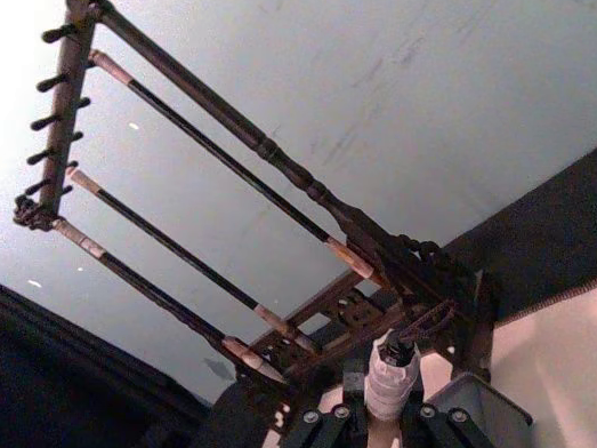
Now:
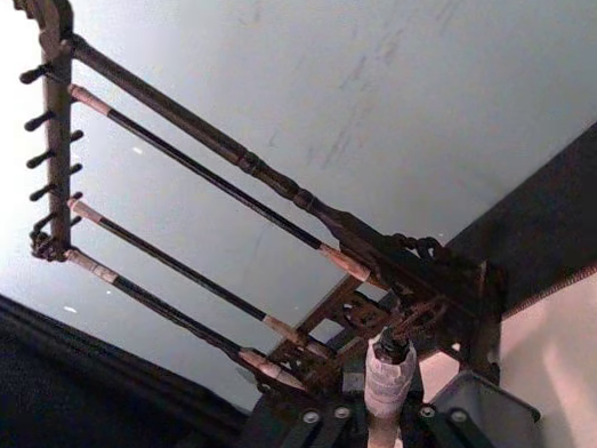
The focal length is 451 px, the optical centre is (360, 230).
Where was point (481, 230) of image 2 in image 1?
[474, 240]
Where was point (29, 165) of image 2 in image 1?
[33, 127]
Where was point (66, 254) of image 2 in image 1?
[54, 223]
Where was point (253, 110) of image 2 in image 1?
[261, 98]
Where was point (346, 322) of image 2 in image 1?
[338, 318]
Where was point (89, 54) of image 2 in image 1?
[117, 21]
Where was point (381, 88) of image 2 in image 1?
[394, 92]
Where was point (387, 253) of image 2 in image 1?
[392, 252]
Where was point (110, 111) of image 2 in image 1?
[130, 81]
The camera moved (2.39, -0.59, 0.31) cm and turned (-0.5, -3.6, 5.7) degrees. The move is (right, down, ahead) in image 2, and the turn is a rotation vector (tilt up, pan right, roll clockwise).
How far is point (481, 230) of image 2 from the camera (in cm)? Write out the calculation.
Match in image 1: (474, 240)
Lens distortion: small
Without the rotation = (474, 240) rotated by (0.5, 3.6, -5.7) degrees = (505, 223)
Shift in x = 505 - 481 = 24 px
Pixels from centre = 505 - 360 = 145 px
Depth = (focal length * move right - pixels from centre * move ahead) / shift = (451 * 2.39 - 145 * 0.31) / 24 = (1077.89 - 44.95) / 24 = 1032.94 / 24 = 43.0 cm
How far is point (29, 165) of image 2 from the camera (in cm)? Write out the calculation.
Match in image 1: (33, 127)
Lens distortion: small
Without the rotation = (33, 127) rotated by (0.5, 3.6, -5.7) degrees = (66, 158)
Shift in x = 66 - 29 = 37 px
Pixels from centre = 66 - 360 = -294 px
Depth = (focal length * move right - pixels from centre * move ahead) / shift = (451 * 2.39 - (-294) * 0.31) / 37 = (1077.89 - (-91.14)) / 37 = 1169.03 / 37 = 31.6 cm
